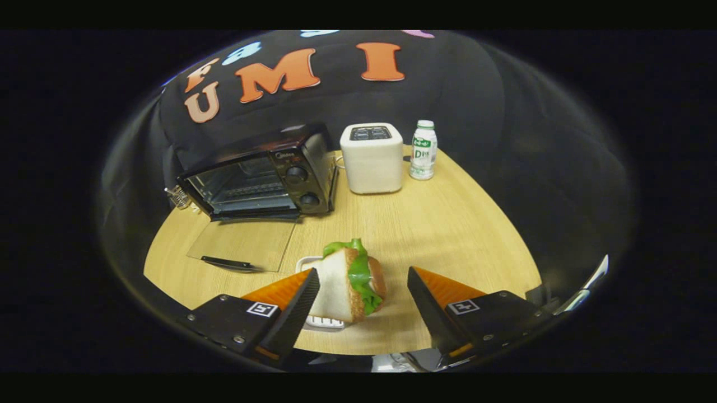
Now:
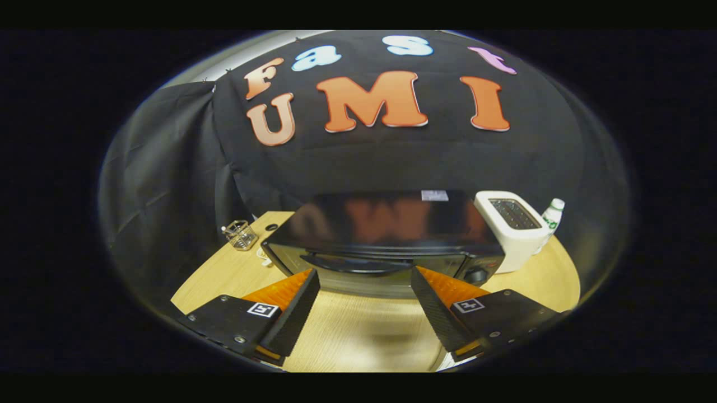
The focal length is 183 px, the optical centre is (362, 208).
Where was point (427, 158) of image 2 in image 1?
[323, 110]
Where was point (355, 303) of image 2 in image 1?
[246, 229]
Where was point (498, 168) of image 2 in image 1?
[397, 112]
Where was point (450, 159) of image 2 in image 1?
[344, 108]
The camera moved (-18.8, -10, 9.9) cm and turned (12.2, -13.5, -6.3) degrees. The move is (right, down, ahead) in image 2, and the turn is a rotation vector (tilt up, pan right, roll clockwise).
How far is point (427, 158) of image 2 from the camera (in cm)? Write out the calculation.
In image 1: (323, 110)
Lens distortion: too large to triangulate
Estimated depth: about 61.1 cm
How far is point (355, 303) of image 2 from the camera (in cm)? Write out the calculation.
In image 1: (246, 229)
Lens distortion: too large to triangulate
Estimated depth: about 32.9 cm
